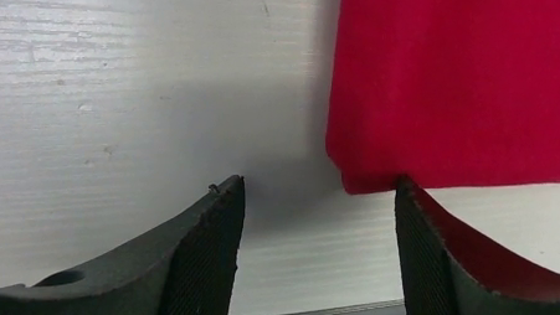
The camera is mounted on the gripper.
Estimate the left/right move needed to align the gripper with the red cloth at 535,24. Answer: right by 6.5 cm
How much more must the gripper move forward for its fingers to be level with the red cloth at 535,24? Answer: 3.7 cm
